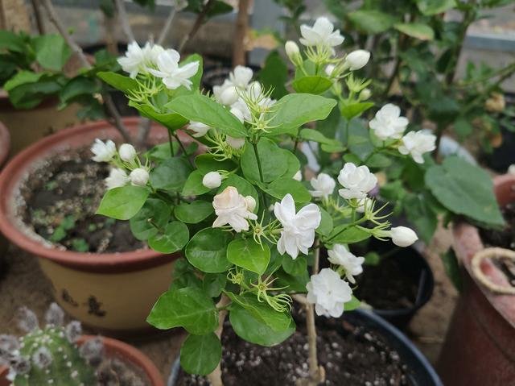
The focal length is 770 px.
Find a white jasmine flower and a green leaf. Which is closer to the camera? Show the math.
White jasmine flower: pixel (296, 226), depth ≈ 50.1 cm
Green leaf: pixel (464, 190), depth ≈ 78.7 cm
Depths: 50.1 < 78.7
Answer: white jasmine flower
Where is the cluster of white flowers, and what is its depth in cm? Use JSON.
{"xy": [158, 64], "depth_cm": 53.2}
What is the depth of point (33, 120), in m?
0.972
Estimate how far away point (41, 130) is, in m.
0.982
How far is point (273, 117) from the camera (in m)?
0.521
